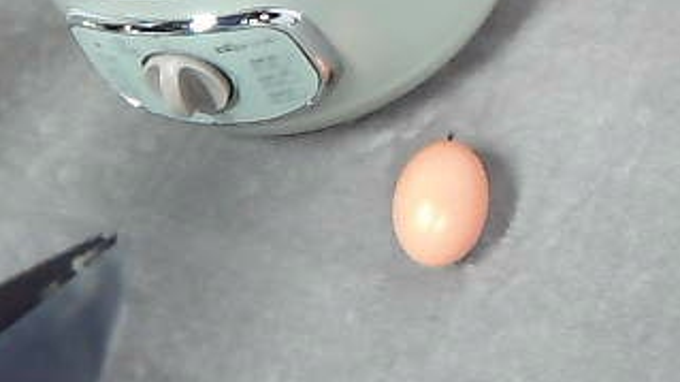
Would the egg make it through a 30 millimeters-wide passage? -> no
